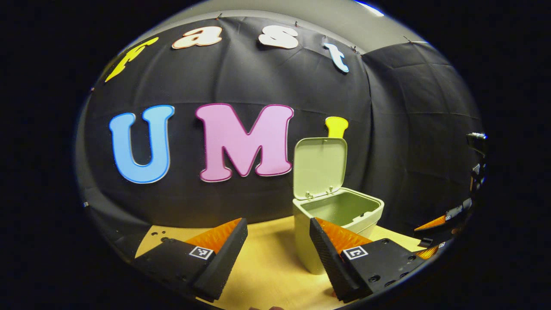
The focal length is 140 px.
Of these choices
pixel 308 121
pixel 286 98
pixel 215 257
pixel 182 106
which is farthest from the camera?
pixel 308 121

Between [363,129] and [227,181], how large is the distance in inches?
32.84

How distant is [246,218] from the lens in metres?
0.569

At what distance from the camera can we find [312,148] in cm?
37.4

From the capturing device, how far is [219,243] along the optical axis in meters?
0.085

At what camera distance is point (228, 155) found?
455 millimetres

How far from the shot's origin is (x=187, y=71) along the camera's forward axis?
1.052ft

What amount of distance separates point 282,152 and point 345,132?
393 mm

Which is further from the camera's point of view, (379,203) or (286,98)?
(286,98)

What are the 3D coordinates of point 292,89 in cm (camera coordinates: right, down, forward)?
(6.7, -32.8, 49.8)

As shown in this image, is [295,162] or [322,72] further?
[322,72]

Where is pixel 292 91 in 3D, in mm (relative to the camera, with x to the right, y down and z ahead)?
(65, -314, 500)

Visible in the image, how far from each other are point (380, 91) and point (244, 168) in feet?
3.458

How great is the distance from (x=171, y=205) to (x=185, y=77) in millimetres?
559

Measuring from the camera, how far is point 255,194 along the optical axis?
546 mm

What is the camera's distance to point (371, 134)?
773mm

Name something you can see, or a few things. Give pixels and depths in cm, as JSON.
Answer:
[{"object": "back cloth wall", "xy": [215, 78], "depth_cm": 37.3}, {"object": "table", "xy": [267, 258], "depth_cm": 38.3}]

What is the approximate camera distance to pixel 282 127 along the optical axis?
51.3 cm
